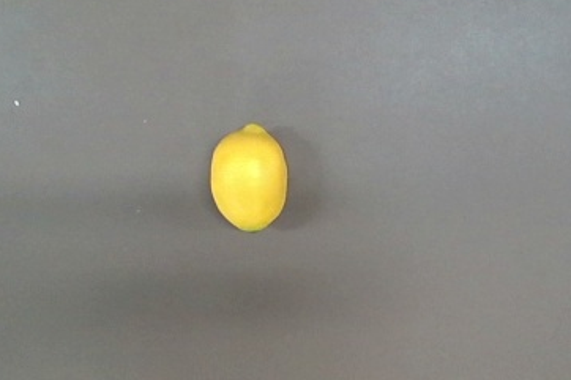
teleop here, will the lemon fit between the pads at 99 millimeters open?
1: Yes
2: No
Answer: 1
